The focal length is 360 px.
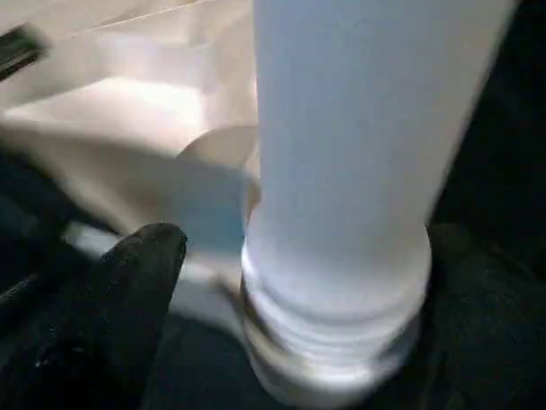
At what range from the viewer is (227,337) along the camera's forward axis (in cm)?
14.4

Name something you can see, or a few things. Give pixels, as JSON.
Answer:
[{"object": "leg", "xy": [344, 171]}]

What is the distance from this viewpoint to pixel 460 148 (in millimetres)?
231

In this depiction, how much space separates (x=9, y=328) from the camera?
0.150m

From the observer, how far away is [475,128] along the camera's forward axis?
9.77 inches

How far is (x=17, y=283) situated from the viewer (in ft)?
0.548

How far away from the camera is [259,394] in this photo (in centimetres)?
12.7
